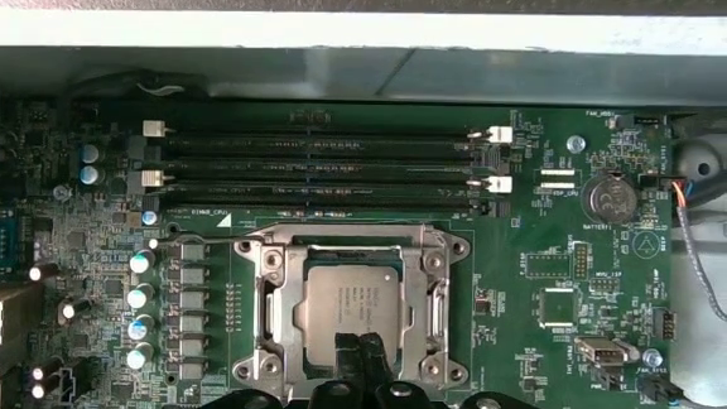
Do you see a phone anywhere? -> no
